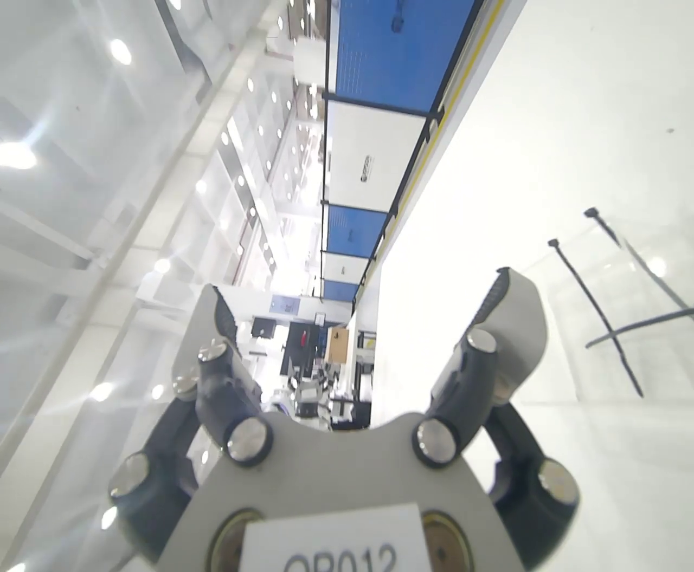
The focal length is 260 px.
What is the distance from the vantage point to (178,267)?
19.516 ft

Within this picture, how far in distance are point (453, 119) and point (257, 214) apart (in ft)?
21.145

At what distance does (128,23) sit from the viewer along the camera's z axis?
170.63 inches

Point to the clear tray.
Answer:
(596, 368)

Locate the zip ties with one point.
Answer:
(603,318)

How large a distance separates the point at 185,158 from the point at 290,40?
4809 millimetres

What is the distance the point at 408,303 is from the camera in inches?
22.94

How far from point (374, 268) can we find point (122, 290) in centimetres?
497.4

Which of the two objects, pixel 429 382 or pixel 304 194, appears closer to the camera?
pixel 429 382

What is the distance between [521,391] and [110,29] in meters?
7.198

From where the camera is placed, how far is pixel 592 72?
198 mm

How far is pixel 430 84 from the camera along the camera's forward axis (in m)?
2.081

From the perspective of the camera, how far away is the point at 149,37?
470.8cm

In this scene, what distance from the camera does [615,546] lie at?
0.450ft

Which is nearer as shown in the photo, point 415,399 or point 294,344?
point 415,399

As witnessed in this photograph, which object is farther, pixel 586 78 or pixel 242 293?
pixel 242 293

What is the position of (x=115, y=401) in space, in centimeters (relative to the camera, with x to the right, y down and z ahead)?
(-440.1, 240.2, 446.1)

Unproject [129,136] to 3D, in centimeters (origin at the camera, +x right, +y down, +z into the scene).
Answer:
(-434.4, -267.0, 470.8)

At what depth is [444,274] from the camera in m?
0.417
